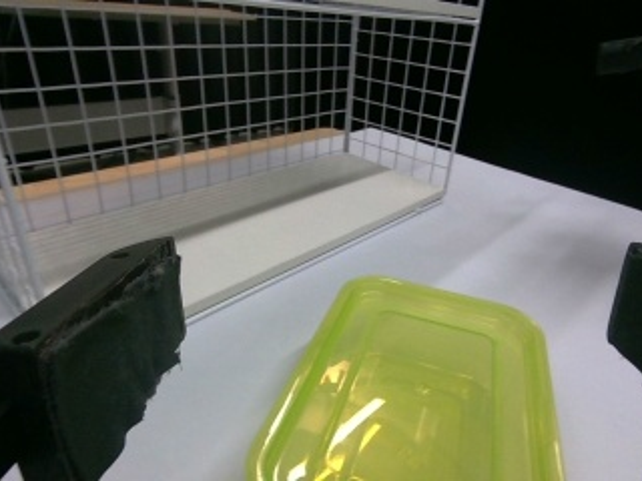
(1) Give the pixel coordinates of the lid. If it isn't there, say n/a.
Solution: <412, 391>
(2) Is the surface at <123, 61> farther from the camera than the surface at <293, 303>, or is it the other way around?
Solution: the surface at <123, 61>
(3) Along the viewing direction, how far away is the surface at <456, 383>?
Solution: 25.1 centimeters
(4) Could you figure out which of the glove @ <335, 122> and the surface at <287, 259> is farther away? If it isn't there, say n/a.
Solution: n/a
